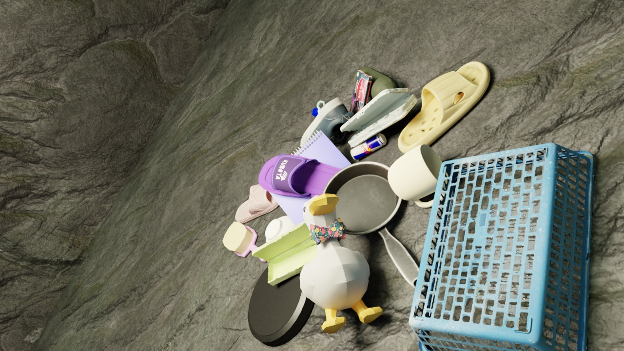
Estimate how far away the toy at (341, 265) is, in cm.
90.5
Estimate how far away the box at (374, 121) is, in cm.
110.2
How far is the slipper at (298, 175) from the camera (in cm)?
110.0
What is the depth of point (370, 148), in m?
1.118
